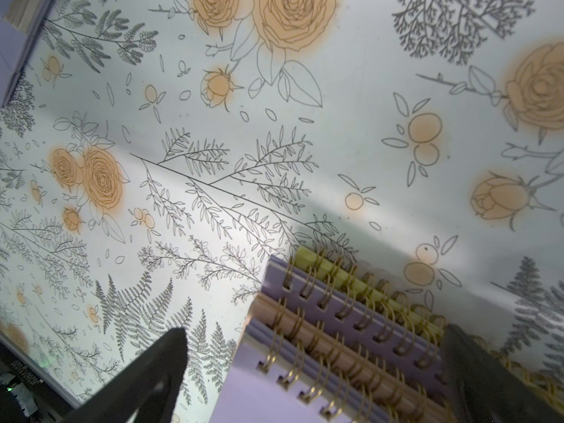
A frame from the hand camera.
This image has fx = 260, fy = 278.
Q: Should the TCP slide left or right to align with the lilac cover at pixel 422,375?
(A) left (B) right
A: (B) right
